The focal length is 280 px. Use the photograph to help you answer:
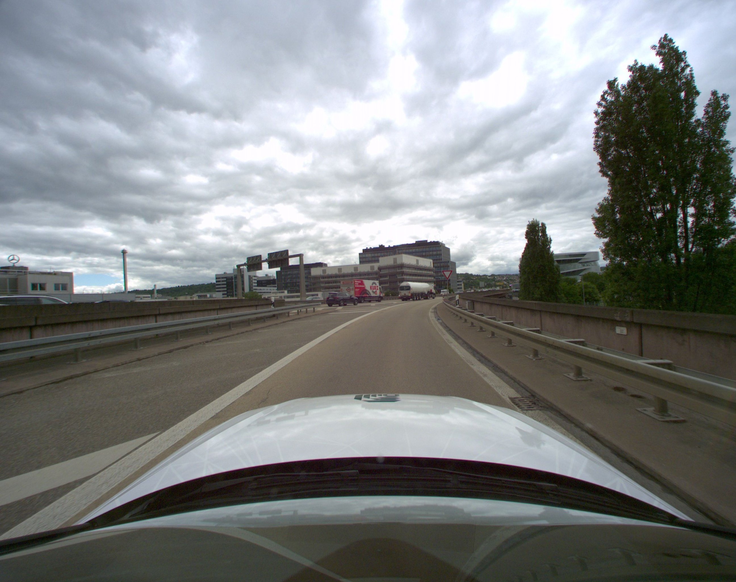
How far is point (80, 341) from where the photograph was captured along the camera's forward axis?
5.73m

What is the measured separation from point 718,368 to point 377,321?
11.6 metres

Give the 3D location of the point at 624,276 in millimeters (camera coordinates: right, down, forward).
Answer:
(14827, -759, 16232)

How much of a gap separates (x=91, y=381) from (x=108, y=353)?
2.62 m

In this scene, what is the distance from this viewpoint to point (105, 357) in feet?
21.6

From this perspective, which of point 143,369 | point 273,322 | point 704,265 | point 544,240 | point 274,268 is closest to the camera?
point 143,369

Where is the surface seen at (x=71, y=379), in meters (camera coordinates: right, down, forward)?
(-5.49, 1.62, 5.01)

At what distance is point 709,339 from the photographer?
11.4ft

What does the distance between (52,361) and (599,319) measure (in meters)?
11.5

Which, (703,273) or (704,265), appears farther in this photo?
(704,265)

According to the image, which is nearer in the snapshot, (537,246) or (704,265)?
(704,265)

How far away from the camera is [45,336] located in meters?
6.16

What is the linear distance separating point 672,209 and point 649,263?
3.13 metres

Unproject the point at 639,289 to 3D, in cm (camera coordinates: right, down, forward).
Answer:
(1458, 0, 1507)

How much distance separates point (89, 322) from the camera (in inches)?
277

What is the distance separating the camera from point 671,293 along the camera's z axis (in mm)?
14288

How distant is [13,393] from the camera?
13.9ft

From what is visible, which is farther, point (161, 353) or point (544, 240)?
point (544, 240)

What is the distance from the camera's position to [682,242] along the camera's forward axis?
50.6 feet

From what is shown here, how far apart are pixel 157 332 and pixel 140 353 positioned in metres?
0.72

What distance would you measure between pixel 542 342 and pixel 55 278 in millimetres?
89295

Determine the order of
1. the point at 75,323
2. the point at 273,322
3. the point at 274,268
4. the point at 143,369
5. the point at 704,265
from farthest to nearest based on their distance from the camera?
the point at 274,268
the point at 704,265
the point at 273,322
the point at 75,323
the point at 143,369

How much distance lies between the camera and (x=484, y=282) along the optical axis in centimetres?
7735
